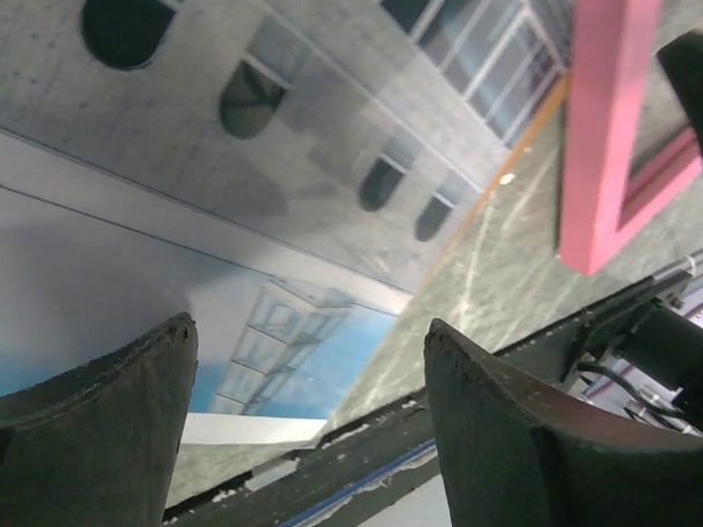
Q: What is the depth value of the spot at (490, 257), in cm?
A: I'd say 25.9 cm.
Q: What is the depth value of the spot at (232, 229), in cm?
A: I'd say 14.5 cm.
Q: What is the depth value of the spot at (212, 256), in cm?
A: I'd say 14.6 cm.
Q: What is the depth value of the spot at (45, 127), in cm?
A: I'd say 10.1 cm.
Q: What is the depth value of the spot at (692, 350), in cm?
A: I'd say 42.6 cm.
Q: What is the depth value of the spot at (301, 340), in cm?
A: I'd say 19.2 cm.
